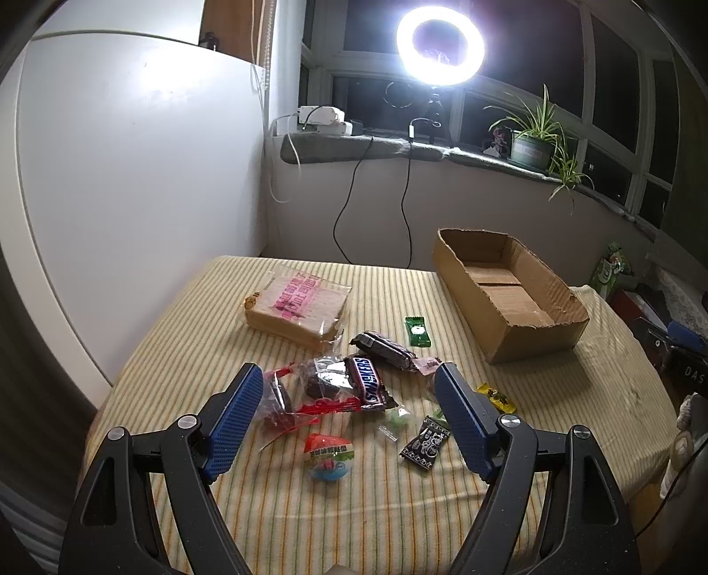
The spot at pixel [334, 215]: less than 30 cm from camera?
no
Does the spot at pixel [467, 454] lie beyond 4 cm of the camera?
yes
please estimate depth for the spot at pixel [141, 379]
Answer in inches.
The depth is 8.9 in.
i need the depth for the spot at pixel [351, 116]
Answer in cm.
The spot at pixel [351, 116] sits about 122.5 cm away.
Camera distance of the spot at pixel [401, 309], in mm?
Roughly 361 mm.
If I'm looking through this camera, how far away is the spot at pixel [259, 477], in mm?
Approximately 170 mm.
